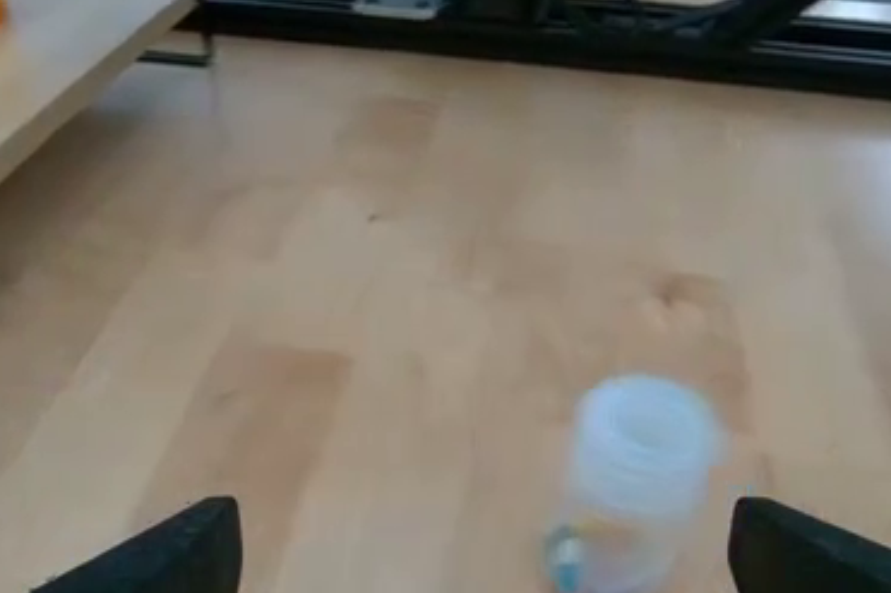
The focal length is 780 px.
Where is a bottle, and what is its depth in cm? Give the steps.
Position in the image: (649, 438)
Edges: (567, 481), (698, 512)
Apparent size = √((698 - 567)² + (512 - 481)²) = 135 px
True size ≈ 3.1 cm
Distance from the camera = focal length × true size / apparent size = 780 × 3.1 / 135 = 17.9 cm
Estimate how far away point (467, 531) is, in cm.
22.8
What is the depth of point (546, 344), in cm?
28.8
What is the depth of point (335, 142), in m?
0.393
